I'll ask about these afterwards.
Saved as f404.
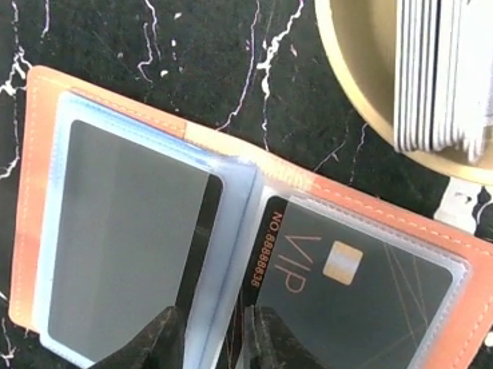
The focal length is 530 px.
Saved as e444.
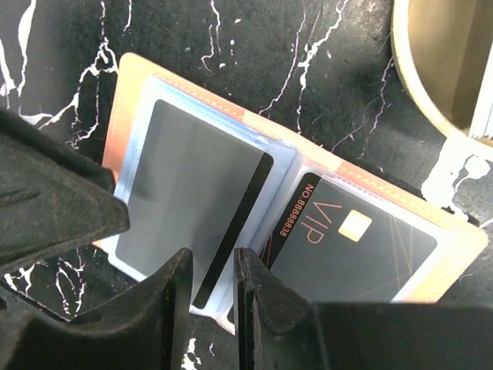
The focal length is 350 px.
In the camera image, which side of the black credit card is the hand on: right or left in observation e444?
left

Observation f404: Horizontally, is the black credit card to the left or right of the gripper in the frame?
right

